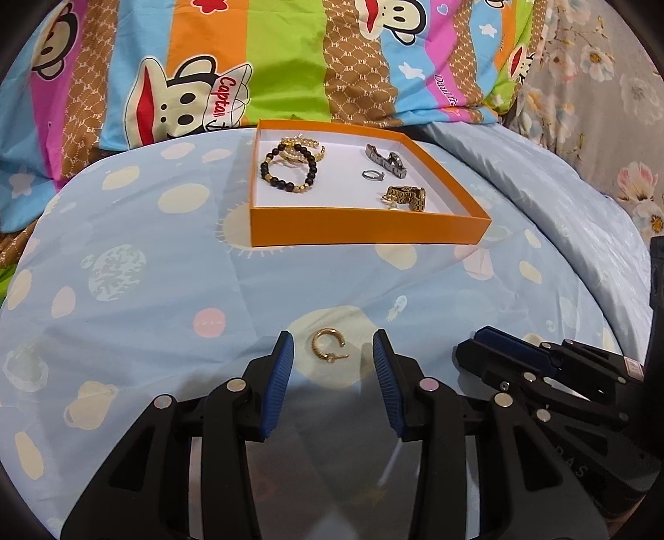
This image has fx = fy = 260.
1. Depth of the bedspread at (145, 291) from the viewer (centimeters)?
13.0
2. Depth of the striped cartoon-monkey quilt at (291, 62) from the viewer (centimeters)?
32.1
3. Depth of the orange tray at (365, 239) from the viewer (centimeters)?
18.6
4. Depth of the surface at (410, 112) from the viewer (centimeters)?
41.8
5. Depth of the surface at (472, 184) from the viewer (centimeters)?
32.9
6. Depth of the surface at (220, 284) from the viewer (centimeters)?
14.6
